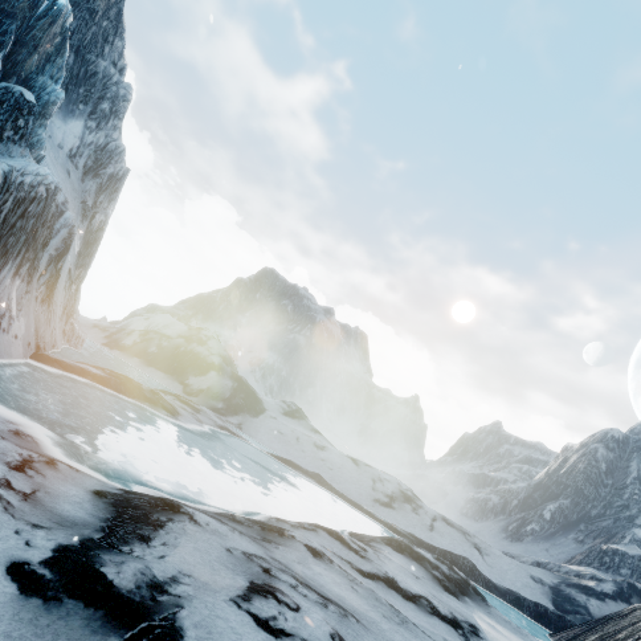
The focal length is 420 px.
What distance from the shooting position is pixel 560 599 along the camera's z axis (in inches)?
1154

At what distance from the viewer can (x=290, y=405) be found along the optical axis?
1694 inches

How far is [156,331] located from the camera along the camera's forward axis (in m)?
40.8

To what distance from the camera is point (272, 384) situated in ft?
255

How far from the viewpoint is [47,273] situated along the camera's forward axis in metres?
16.7

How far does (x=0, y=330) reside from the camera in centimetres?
1292

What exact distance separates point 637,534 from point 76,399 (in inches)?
1944

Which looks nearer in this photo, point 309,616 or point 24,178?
point 309,616

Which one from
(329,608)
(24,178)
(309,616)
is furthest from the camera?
(24,178)

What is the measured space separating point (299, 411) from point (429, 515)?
621 inches

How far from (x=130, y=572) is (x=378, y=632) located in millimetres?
4130

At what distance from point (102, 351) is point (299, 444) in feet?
61.7

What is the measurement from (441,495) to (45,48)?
6372 centimetres

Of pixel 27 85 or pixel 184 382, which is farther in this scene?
pixel 184 382

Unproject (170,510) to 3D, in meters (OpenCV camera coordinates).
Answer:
(-2.51, 3.16, 6.71)

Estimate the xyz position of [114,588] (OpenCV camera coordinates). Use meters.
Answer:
(-2.05, 2.67, 3.94)

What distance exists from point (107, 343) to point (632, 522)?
56729mm

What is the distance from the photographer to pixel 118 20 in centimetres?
2855

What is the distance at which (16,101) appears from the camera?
14.1 meters

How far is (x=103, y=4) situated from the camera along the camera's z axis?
26.6 metres

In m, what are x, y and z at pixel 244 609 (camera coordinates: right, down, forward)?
(-0.86, 3.22, 4.50)

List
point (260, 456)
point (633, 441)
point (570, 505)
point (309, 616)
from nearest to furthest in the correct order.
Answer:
1. point (309, 616)
2. point (260, 456)
3. point (570, 505)
4. point (633, 441)
